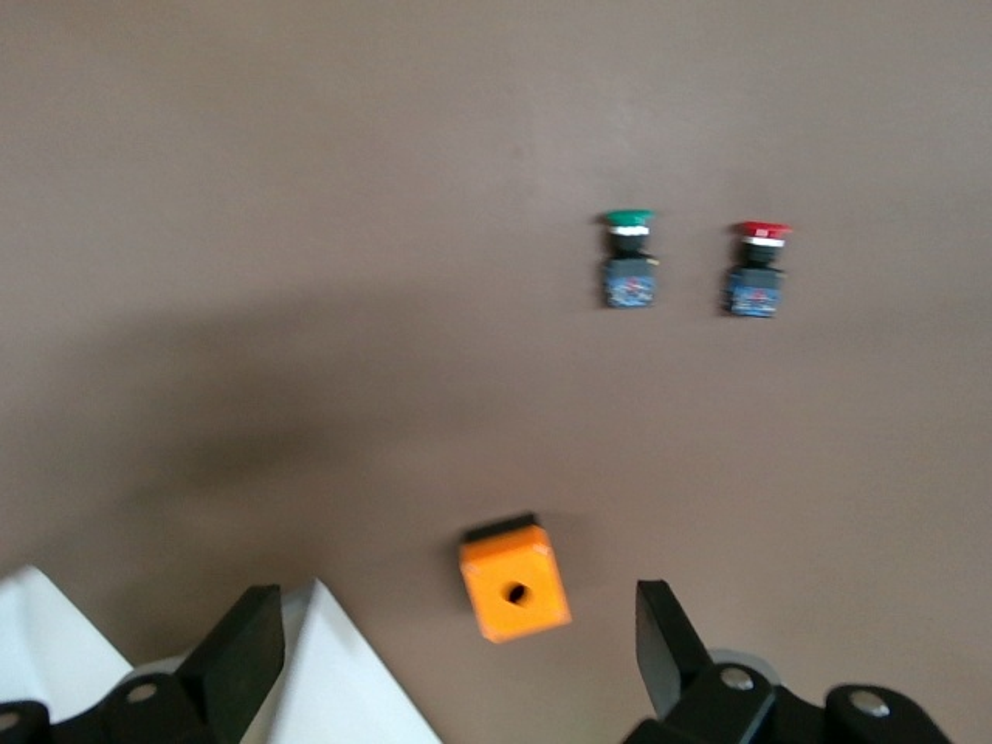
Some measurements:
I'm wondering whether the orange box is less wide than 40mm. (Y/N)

N

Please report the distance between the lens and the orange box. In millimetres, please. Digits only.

506

